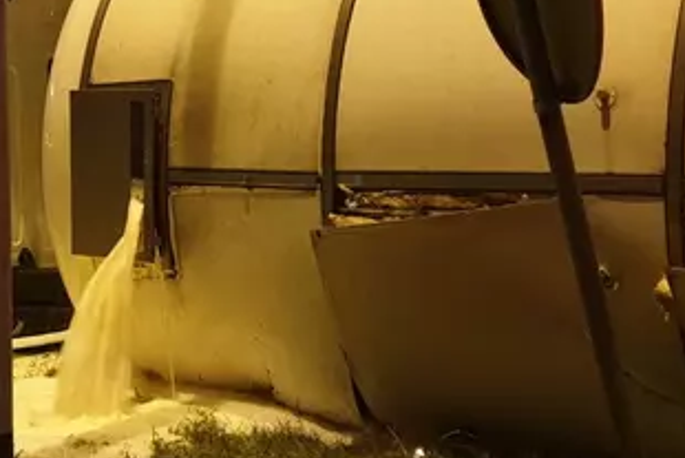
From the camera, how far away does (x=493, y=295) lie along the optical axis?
15.3 feet

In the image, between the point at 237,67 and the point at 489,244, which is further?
the point at 237,67

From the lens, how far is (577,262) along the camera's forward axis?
3.87 m

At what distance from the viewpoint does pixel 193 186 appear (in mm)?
5629

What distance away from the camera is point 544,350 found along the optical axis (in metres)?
4.66

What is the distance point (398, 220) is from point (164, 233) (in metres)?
1.38

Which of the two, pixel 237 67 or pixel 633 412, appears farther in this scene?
pixel 237 67

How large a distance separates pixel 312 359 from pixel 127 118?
4.41ft

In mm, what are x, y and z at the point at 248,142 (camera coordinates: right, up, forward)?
(-388, 354, 5419)

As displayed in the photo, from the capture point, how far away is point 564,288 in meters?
4.51

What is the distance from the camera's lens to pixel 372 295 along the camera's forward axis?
16.2 ft

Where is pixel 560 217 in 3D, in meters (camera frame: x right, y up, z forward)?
(0.70, 0.03, 4.39)

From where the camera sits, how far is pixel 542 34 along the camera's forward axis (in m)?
3.71

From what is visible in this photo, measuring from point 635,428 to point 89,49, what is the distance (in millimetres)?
3174

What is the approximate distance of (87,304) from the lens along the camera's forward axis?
19.3 feet

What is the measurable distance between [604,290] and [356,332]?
113 centimetres

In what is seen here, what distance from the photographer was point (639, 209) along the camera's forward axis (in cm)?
435

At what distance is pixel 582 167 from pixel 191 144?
186cm

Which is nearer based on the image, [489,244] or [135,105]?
[489,244]

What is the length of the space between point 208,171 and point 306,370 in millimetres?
934

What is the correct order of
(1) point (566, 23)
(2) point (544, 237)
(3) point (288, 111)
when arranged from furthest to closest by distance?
(3) point (288, 111) > (2) point (544, 237) > (1) point (566, 23)

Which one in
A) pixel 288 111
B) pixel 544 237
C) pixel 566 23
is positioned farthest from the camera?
pixel 288 111

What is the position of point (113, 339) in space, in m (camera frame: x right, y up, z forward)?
(-1.04, -0.50, 5.89)
